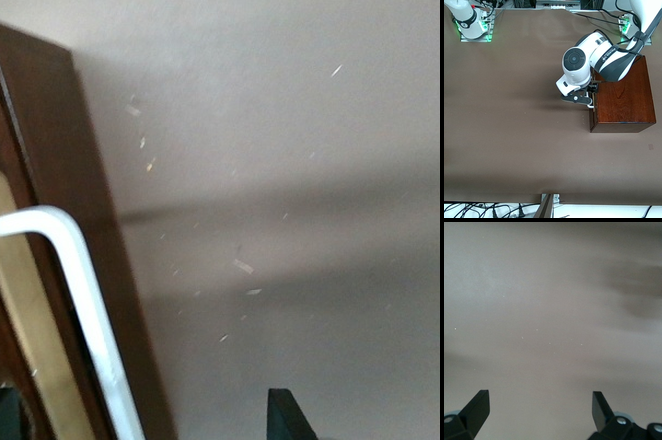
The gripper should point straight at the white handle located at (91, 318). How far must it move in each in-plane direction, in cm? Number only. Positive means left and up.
[+2.3, +2.9]
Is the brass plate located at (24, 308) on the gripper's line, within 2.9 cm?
No.
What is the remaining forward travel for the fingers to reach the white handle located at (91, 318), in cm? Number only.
2.1
